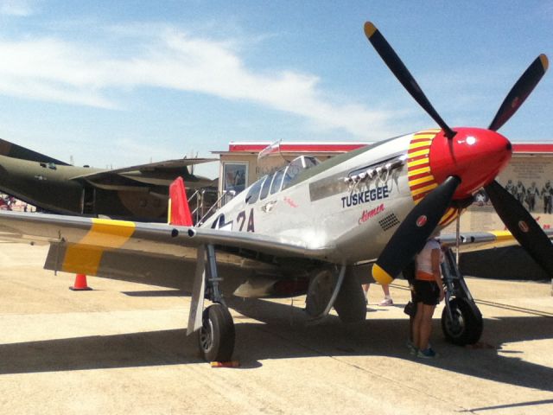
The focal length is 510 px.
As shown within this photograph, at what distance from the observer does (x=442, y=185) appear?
430 centimetres

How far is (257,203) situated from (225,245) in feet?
3.75

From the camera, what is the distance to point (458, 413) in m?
3.73

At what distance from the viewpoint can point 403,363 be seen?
17.1 feet

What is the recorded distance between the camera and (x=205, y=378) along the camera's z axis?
4477mm

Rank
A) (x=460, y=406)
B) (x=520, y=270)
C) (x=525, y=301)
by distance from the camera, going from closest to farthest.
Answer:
(x=460, y=406) → (x=525, y=301) → (x=520, y=270)

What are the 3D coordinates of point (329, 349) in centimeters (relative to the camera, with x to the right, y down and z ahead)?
(61, 162, 581)

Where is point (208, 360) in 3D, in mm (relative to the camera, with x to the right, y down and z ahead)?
(-666, 1506, 5000)

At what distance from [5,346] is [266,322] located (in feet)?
11.3

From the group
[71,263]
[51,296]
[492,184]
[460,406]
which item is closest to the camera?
[460,406]

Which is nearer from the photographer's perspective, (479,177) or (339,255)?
(479,177)

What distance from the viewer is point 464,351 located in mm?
5914

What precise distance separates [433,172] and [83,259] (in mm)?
3941

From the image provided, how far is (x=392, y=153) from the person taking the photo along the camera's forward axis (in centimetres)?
476

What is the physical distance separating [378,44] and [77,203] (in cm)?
2074

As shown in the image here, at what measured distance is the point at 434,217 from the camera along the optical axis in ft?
14.1

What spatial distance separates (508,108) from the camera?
4.87m

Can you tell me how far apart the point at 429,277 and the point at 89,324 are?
422cm

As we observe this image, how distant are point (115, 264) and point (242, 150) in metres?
14.0

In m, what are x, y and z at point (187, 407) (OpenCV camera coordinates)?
(-0.64, 1.45, 3.68)

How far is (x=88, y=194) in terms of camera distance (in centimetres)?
2312

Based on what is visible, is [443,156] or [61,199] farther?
[61,199]

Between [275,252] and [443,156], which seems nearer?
[443,156]
